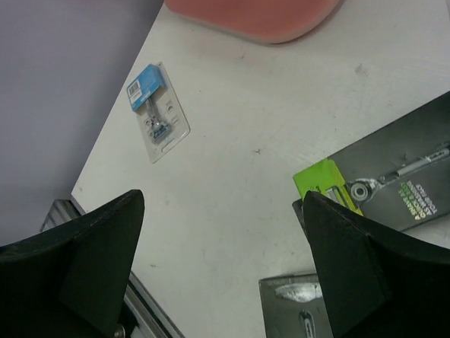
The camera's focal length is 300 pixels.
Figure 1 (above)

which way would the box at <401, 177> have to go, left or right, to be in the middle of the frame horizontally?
left

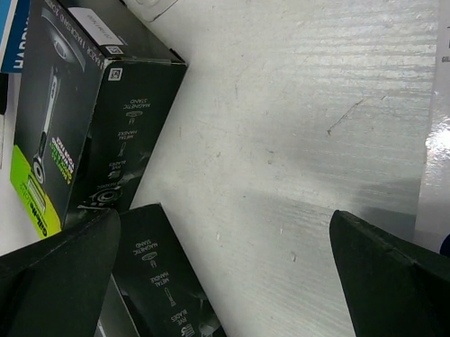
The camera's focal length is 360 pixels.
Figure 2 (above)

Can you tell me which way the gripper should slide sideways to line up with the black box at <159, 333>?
left

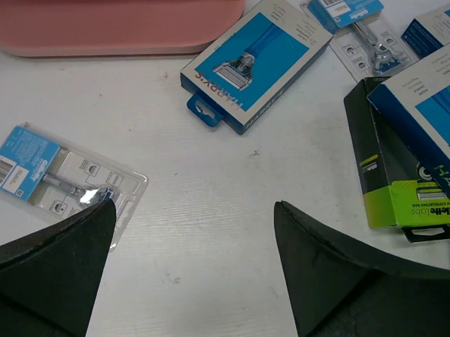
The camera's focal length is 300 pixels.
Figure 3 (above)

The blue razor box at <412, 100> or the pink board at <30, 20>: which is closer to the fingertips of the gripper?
blue razor box

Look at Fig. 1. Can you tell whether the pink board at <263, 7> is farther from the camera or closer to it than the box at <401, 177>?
farther

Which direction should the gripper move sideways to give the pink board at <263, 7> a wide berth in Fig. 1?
left

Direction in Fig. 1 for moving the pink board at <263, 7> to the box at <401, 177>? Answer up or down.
down

